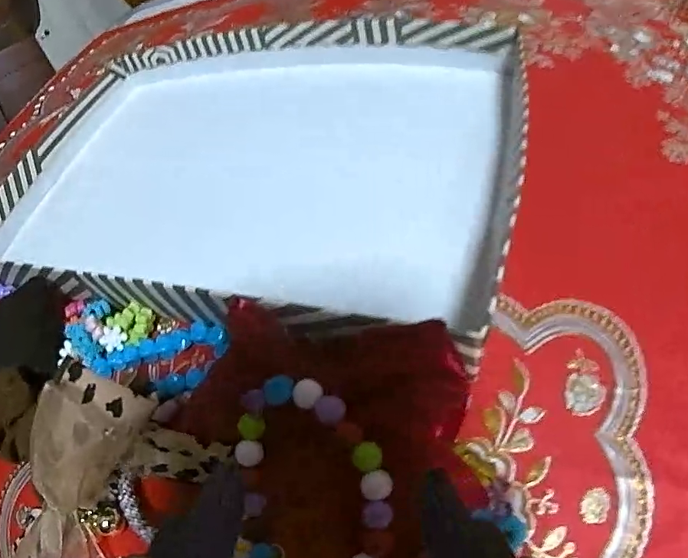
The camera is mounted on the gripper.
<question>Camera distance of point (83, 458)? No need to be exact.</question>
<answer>Estimated at 12 centimetres.</answer>
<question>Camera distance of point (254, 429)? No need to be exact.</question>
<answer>Estimated at 14 centimetres.</answer>
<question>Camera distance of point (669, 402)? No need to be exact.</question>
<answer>Estimated at 15 centimetres.</answer>
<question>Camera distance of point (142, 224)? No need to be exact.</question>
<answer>Estimated at 25 centimetres.</answer>
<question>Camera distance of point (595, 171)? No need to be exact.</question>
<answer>Estimated at 22 centimetres.</answer>
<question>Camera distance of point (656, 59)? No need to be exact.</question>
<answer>Estimated at 29 centimetres.</answer>
